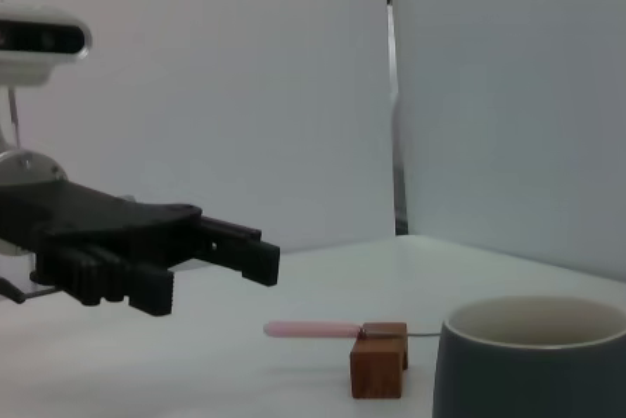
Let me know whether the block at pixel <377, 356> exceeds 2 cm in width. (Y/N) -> Y
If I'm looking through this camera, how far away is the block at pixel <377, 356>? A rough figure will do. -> about 51 cm
